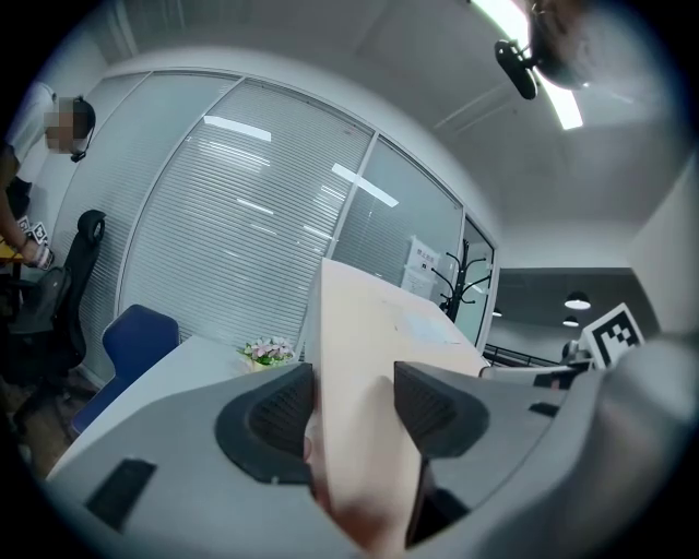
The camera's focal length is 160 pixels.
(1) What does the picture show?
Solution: A gripper holds a pale object in an office with glass partitions and blinds, with chairs and a person off to the left.
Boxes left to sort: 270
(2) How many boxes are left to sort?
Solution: There are 270 boxes left to sort.
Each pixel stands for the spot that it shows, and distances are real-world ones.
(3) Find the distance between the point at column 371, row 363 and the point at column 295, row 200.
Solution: That's roughly 89.0 cm.
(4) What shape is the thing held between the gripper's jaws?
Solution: It is a rectangular box-like shape.
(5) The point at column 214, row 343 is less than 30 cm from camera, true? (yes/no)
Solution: No.
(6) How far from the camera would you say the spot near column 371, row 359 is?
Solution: I'd say 10.7 cm.
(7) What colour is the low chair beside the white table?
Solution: The chair is dark blue.
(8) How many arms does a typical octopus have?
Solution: A typical octopus has eight arms.
